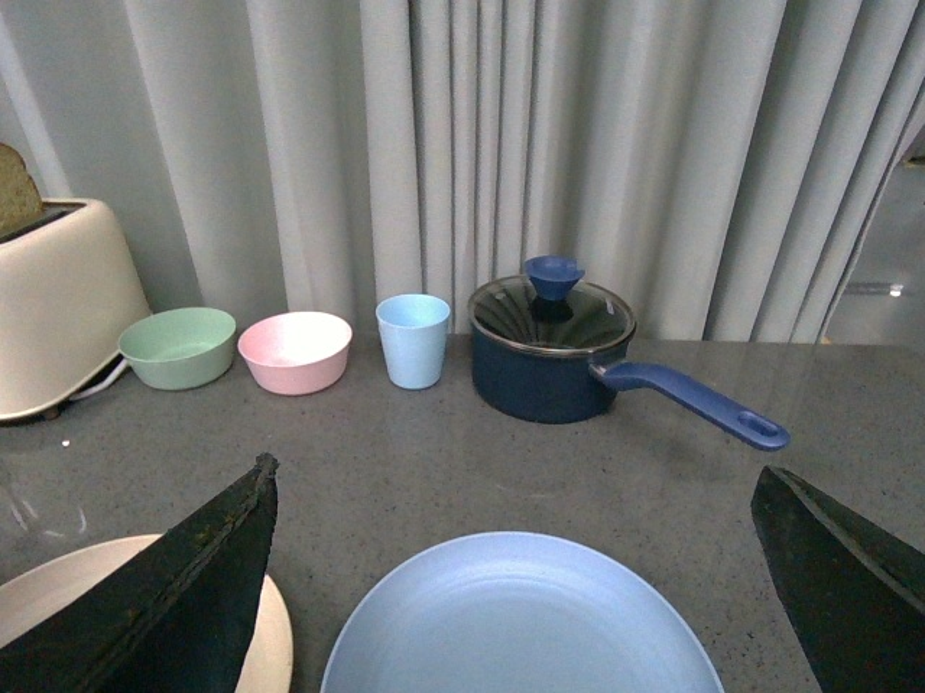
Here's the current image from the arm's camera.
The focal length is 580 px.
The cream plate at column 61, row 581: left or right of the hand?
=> left
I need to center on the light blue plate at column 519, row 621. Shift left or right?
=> right
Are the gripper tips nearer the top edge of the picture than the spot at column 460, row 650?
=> yes
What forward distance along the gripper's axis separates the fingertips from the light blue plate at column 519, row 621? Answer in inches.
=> approximately 6.2 inches
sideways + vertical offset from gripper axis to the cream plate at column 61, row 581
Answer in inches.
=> left 10.6 inches / down 9.6 inches
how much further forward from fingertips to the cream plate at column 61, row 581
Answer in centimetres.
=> approximately 16.9 centimetres
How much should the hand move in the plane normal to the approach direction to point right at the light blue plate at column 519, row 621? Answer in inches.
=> right 1.1 inches / down 10.5 inches
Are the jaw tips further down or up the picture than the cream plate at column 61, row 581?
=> up
